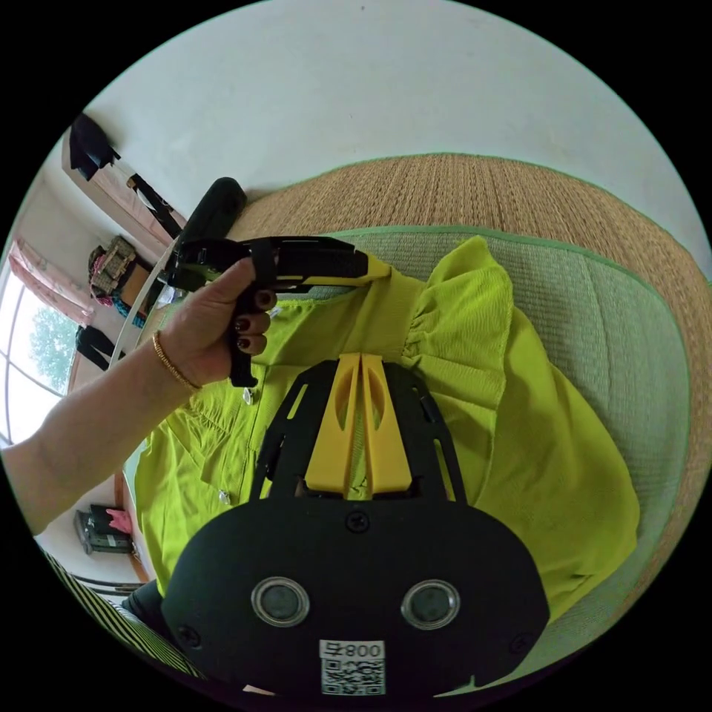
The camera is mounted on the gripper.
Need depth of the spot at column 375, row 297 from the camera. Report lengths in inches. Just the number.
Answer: 6.9
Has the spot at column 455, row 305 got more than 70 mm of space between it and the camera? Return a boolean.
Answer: true
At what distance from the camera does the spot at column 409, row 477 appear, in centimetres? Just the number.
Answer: 6.1
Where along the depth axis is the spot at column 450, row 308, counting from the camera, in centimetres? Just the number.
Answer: 13.5
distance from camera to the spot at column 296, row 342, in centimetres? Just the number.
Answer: 20.5
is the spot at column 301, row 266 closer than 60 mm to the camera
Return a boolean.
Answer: false
